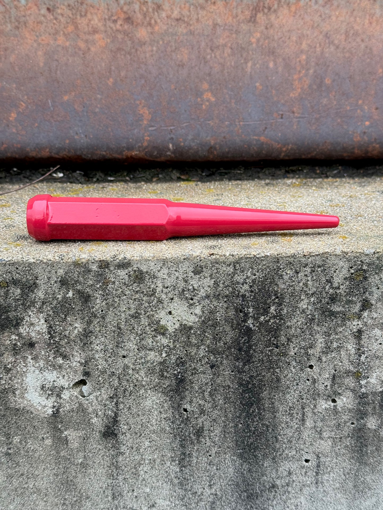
**How far back from the lens is the red spike lug nut at (x=154, y=217)?
Options: 42.3 cm | 26.3 cm**
26.3 cm

**How far back from the lens is the rounded end cap of lug nut at (x=38, y=217)?
Options: 25.2 cm | 16.1 cm | 39.4 cm**
25.2 cm

**How far back from the lens is the surface at (x=103, y=286)?
Options: 48.8 cm | 25.9 cm | 91.9 cm | 13.8 cm**
25.9 cm

